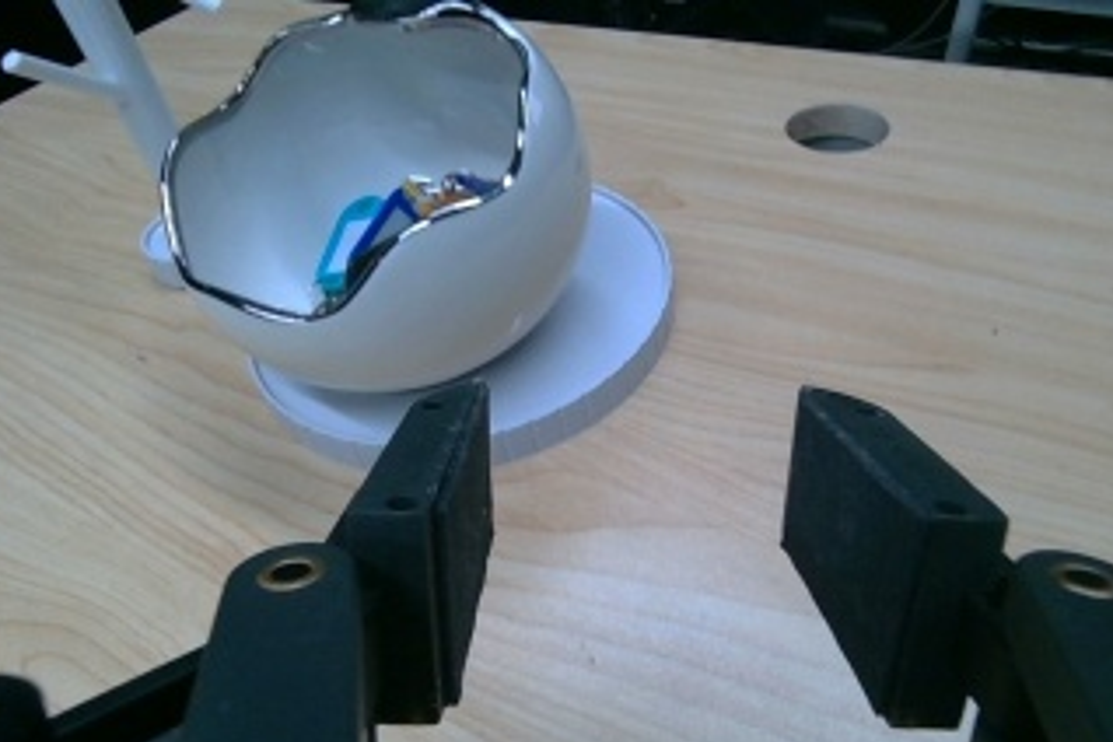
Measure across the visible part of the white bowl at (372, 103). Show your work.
True span ~ 12.2 cm
Edge pixels: (239, 344), (534, 50)
Span in pixels = sqrt((534 - 239)**2 + (344 - 50)**2) = 416 px
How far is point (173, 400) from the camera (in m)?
0.298
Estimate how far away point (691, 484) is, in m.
0.243
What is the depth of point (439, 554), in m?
0.077
